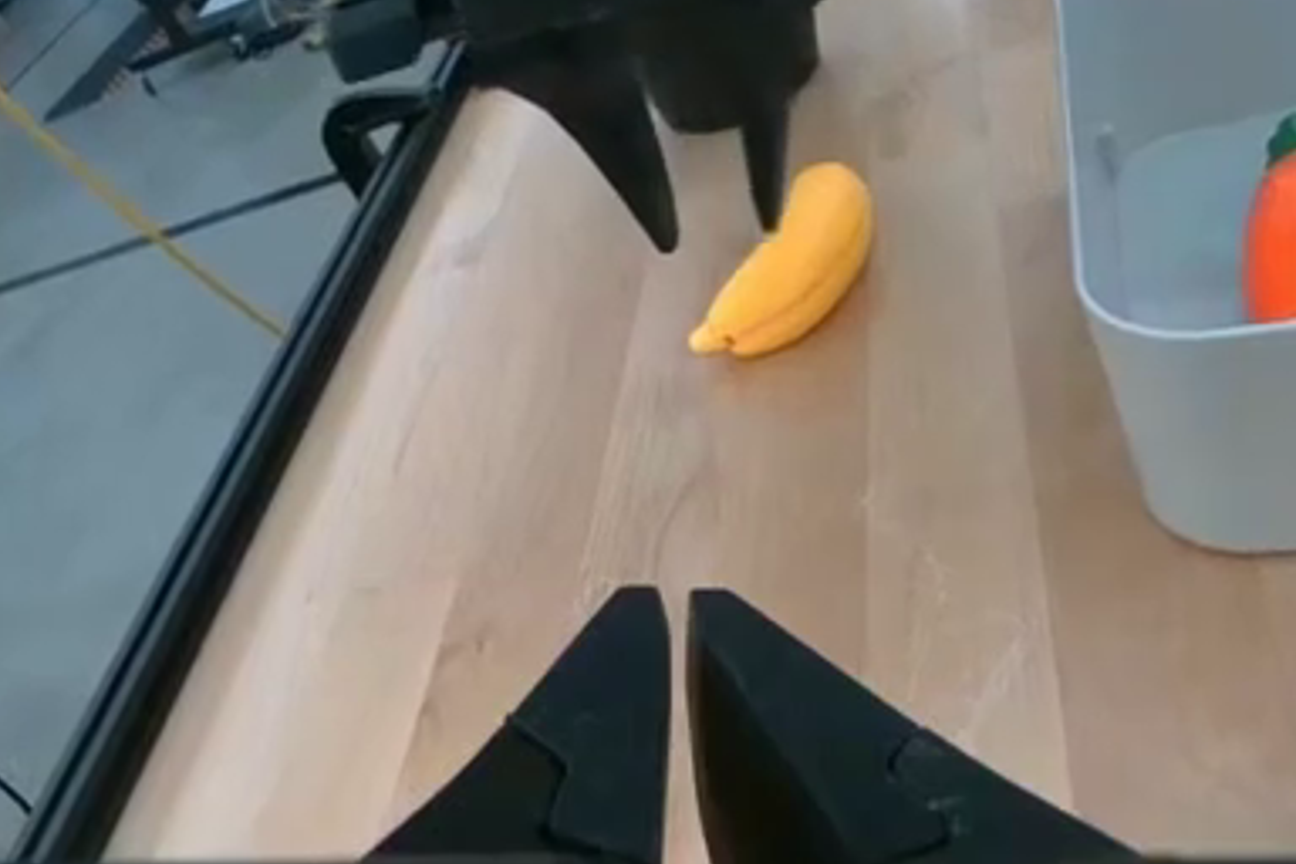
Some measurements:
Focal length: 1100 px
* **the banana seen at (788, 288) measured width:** 3.3 cm
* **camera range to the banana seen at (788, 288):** 37.7 cm
